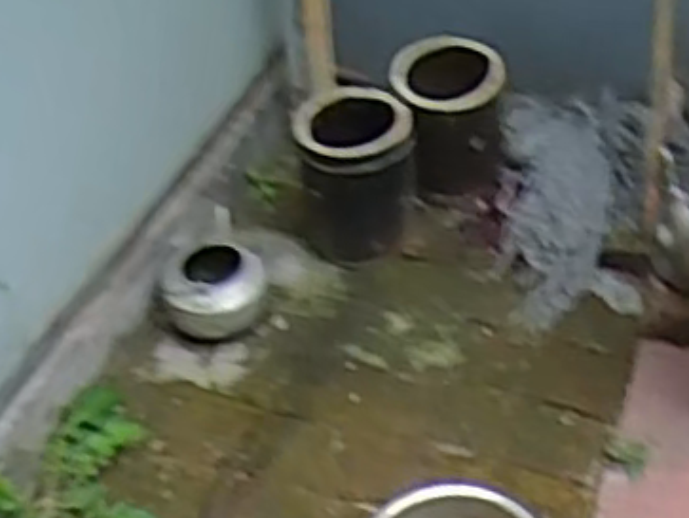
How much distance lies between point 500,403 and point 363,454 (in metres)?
0.206

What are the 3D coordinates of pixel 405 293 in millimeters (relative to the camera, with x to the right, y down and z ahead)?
(100, 56, 1927)

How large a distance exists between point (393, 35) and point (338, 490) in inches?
37.21

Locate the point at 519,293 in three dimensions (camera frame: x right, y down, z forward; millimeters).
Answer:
(274, 53, 1835)

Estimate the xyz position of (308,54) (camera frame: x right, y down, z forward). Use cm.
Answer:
(-6.5, -37.0, 210.3)

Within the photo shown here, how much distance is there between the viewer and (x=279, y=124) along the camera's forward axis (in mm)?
2113

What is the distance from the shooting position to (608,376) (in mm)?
1729

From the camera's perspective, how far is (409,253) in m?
1.931

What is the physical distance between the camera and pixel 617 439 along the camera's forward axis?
1622mm

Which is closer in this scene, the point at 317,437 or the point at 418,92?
the point at 317,437

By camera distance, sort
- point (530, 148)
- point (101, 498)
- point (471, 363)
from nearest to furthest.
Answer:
point (101, 498) → point (471, 363) → point (530, 148)

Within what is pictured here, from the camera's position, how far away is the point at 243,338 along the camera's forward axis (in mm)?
1812

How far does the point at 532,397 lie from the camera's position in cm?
167.6

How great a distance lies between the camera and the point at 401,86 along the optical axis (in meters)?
1.875

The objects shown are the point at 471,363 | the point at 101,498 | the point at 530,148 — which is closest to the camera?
the point at 101,498

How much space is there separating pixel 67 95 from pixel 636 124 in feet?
3.792

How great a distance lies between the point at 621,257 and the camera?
72.55 inches

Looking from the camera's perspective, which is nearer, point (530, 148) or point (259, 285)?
point (259, 285)

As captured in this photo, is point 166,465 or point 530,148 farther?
point 530,148

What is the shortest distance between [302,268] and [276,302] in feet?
0.281

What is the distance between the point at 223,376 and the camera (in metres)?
1.764

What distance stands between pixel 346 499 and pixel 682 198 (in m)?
0.669

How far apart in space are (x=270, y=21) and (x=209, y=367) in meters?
0.648
